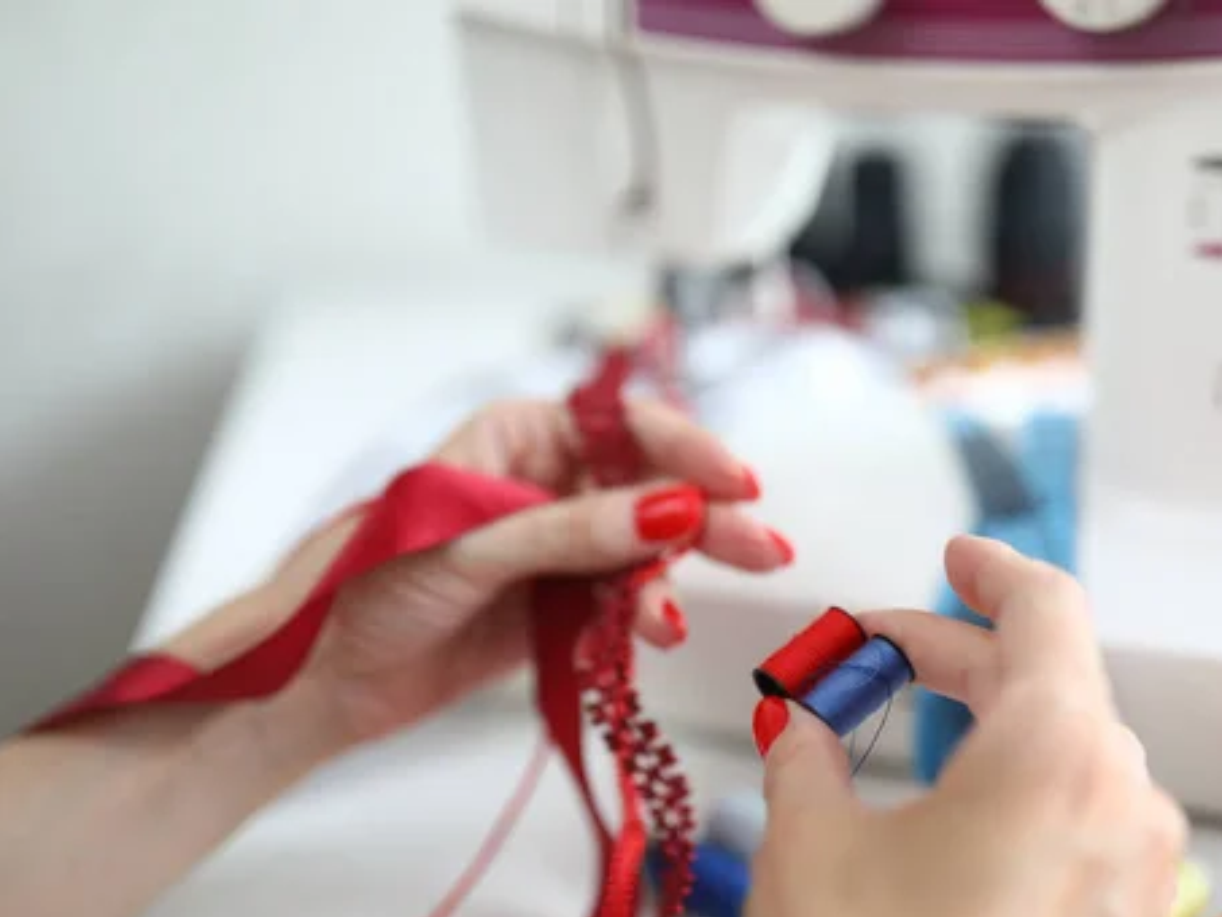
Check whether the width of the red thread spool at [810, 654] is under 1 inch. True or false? true
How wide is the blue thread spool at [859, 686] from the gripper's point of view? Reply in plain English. About 0.6 inches.
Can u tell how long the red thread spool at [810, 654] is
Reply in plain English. That's around 1.3 inches.
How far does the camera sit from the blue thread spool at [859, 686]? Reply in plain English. Close to 25.1 inches.
